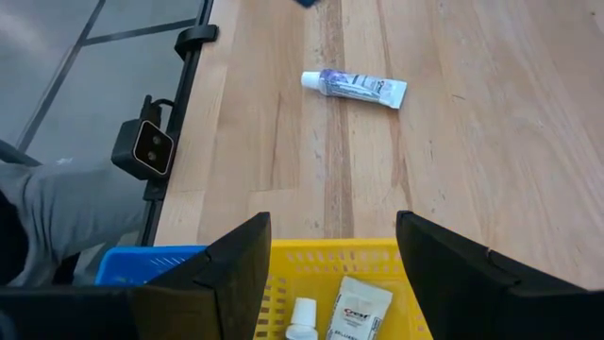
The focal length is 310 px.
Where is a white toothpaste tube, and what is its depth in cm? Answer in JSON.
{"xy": [334, 83], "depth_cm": 29.3}
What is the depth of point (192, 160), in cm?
31.6
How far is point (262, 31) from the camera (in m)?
0.383
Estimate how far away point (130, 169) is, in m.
0.282
